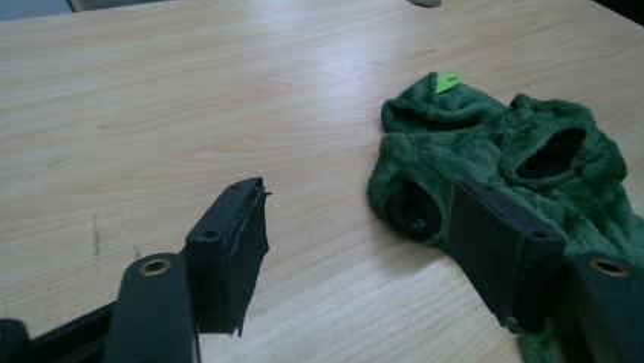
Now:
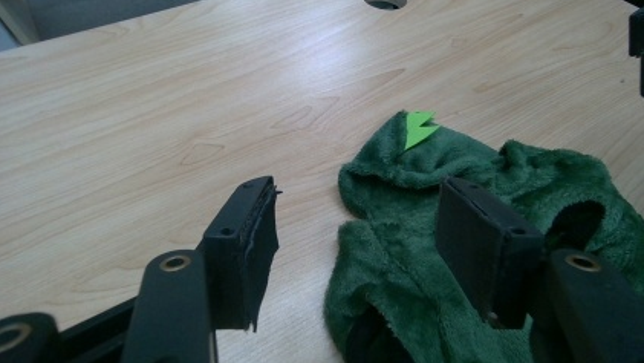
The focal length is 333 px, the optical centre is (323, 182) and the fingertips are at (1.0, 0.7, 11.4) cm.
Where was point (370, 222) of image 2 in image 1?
[406, 135]
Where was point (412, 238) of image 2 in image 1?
[437, 148]
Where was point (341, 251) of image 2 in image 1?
[382, 152]
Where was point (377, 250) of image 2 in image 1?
[410, 151]
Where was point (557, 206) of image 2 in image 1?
[550, 130]
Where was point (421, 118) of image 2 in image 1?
[448, 76]
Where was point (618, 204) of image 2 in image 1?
[596, 129]
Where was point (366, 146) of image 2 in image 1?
[404, 92]
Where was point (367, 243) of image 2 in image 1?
[403, 146]
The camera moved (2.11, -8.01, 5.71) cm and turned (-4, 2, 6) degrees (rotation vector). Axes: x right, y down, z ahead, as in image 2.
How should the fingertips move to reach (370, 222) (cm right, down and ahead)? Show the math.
In image 1: (406, 135)
Lens distortion: small
With the camera's turn undone = (406, 135) rotated by (4, -2, -6) degrees = (388, 104)
Shift in y = 104 - 222 = -118 px
Pixels from centre = 104 - 182 = -78 px
Depth = (focal length × move down - pixels from centre × move ahead) / shift = (333 × (-8.01) - (-78) × 5.71) / (-118) = (-2667.33 - (-445.38)) / (-118) = -2221.95 / (-118) = 18.8 cm
Right of the camera = (x - centre x) × depth / focal length = (370 - 323) × 18.8 / 333 = 2.7 cm
Down from the camera = (y - centre y) × depth / focal length = (222 - 182) × 18.8 / 333 = 2.3 cm
Offset = (right, down, depth) - fingertips = (2.7, 2.3, 18.8) - (1.0, 0.7, 11.4) = (1.7, 1.6, 7.4) cm
If I closed now, would that point be between the fingertips? no
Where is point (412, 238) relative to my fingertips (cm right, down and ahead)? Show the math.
In image 1: (437, 148)
Lens distortion: small
With the camera's turn undone = (437, 148) rotated by (4, -2, -6) degrees = (420, 114)
Shift in y = 114 - 238 = -124 px
Pixels from centre = 114 - 182 = -68 px
Depth = (focal length × move down - pixels from centre × move ahead) / shift = (333 × (-8.01) - (-68) × 5.71) / (-124) = (-2667.33 - (-388.28)) / (-124) = -2279.05 / (-124) = 18.4 cm
Right of the camera = (x - centre x) × depth / focal length = (412 - 323) × 18.4 / 333 = 4.9 cm
Down from the camera = (y - centre y) × depth / focal length = (238 - 182) × 18.4 / 333 = 3.1 cm
Offset = (right, down, depth) - fingertips = (4.9, 3.1, 18.4) - (1.0, 0.7, 11.4) = (3.9, 2.4, 7.0) cm
If I closed now, would that point be between the fingertips? no
